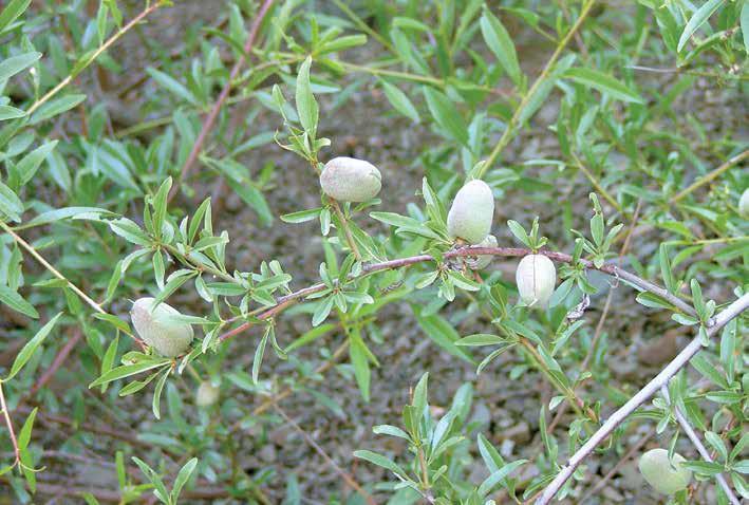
the unripe almond located at (x=471, y=212) aperture needed ... 1.6 centimetres
the narrow green leaf located at (x=128, y=371) depth (from camera) ... 55.8 centimetres
the narrow green leaf located at (x=128, y=371) real-world length ... 3.3 centimetres
the brown stem located at (x=460, y=255) camera range ... 54.7 centimetres
estimated depth of the unripe almond located at (x=471, y=212) ... 53.5 centimetres
